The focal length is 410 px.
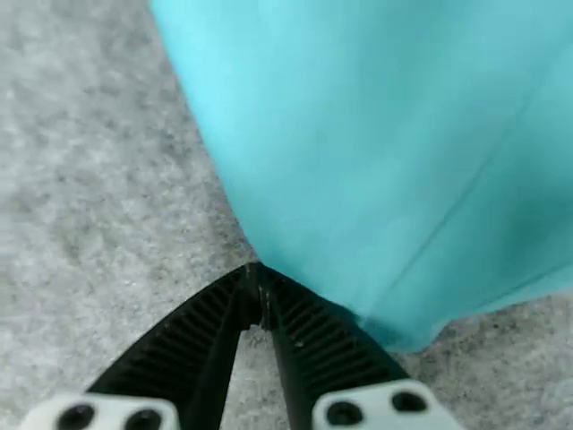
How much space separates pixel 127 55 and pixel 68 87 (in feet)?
0.061

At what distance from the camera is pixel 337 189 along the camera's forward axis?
12.1cm

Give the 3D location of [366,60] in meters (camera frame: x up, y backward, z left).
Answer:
(0.041, -0.114, -0.025)

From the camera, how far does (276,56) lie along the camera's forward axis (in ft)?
0.368

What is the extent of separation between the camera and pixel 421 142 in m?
0.118

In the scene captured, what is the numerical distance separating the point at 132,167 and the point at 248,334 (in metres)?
0.063

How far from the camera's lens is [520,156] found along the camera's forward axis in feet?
0.387

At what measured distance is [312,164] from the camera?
0.392 feet

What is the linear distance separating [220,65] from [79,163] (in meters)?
0.049

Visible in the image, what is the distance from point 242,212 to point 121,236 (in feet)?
0.120

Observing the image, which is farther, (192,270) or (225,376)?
(192,270)

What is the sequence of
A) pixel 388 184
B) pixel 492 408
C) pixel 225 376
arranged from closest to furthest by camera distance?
pixel 225 376
pixel 388 184
pixel 492 408

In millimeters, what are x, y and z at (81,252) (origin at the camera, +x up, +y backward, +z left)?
(-13, -122, 58)

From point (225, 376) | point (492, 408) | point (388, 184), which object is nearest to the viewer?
point (225, 376)

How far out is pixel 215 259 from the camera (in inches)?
4.94

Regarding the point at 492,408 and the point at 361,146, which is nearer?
the point at 361,146

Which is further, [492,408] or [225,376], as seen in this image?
[492,408]

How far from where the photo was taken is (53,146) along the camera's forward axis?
0.115 metres

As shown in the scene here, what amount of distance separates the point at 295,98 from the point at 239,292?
0.056 m

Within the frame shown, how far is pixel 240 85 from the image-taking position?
4.43 inches

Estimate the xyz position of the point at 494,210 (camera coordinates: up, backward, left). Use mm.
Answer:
(0, -121, -64)

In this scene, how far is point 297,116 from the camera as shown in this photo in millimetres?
116
